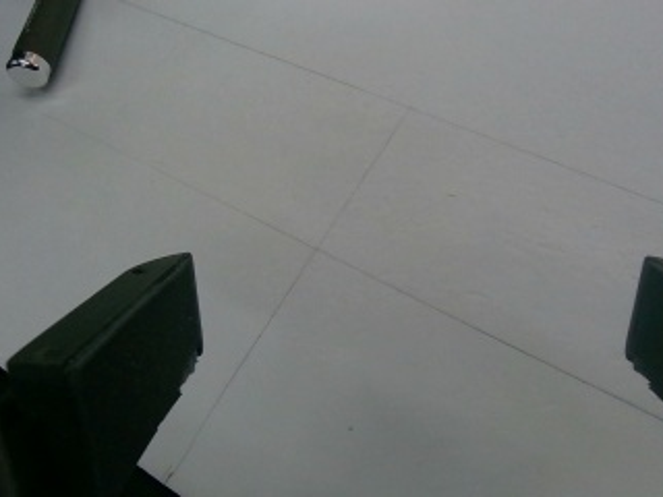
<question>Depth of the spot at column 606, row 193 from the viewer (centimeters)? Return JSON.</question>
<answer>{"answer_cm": 19.8}</answer>
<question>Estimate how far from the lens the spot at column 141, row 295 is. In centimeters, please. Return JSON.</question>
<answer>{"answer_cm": 7.6}</answer>
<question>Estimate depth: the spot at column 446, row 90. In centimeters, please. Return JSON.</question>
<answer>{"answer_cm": 23.5}</answer>
